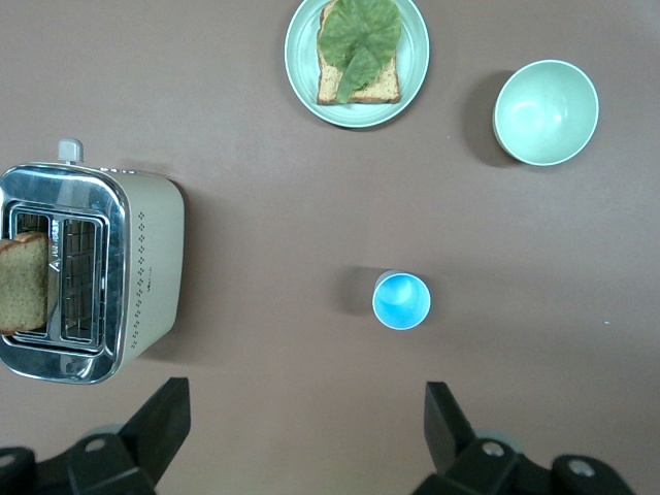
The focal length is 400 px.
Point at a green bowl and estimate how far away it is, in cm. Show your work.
Position in the image: (547, 105)
Edges: (500, 93), (592, 132)
Apparent size = √((592 - 500)² + (132 - 93)²) = 100 px
True size ≈ 13.2 cm
Depth = focal length · true size / apparent size = 400 · 13.2 / 100 = 52.8 cm
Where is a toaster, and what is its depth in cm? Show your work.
Position in the image: (110, 222)
Edges: (91, 168), (91, 383)
Apparent size = 383 - 168 = 215 px
True size ≈ 24.9 cm
Depth = focal length · true size / apparent size = 400 · 24.9 / 215 = 46.3 cm
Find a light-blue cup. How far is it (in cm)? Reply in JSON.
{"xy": [402, 298], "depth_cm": 61.0}
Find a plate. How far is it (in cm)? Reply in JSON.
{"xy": [414, 52], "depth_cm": 55.9}
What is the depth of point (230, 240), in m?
0.614
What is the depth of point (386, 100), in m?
0.564
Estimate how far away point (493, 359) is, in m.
0.629
